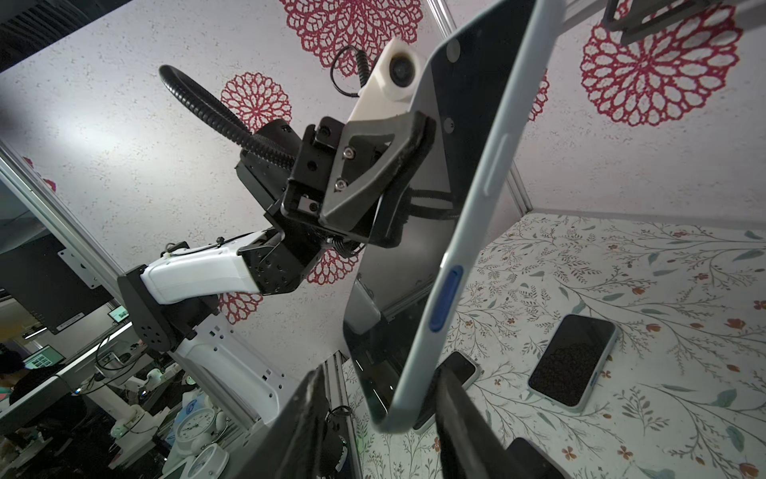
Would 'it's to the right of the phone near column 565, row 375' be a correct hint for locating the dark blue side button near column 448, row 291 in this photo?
No.

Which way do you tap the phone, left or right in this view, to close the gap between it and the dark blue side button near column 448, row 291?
Left.

